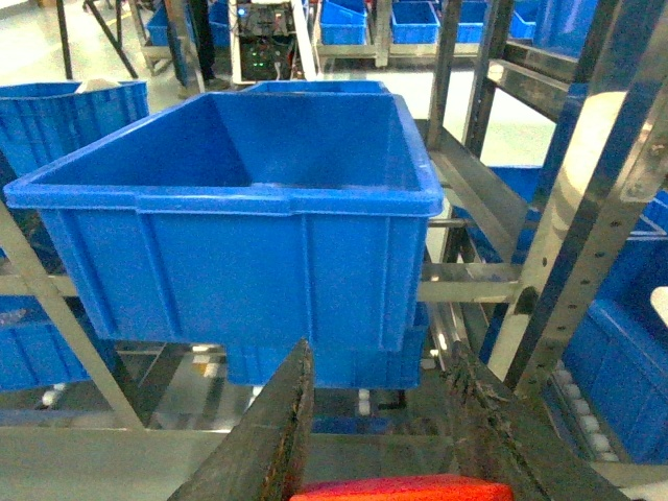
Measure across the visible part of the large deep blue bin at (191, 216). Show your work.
True size ≈ 31.9 cm
Endpoints: (41, 213), (427, 223)
Size in pixels = √((427 - 41)² + (223 - 213)²) = 386 px
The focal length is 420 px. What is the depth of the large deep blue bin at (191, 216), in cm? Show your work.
Depth = focal length × true size / size in pixels = 420 × 31.9 / 386 = 34.7 cm
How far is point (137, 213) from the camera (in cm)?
33.2
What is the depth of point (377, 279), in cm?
36.2
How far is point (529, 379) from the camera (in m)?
0.744
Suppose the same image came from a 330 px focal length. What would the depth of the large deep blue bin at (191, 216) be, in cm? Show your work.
Depth = focal length × true size / size in pixels = 330 × 31.9 / 386 = 27.3 cm
